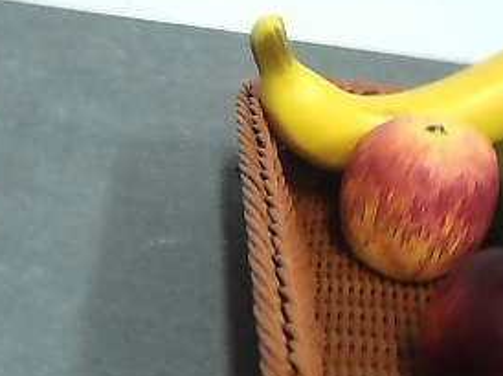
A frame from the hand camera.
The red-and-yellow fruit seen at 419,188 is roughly 66 mm across.
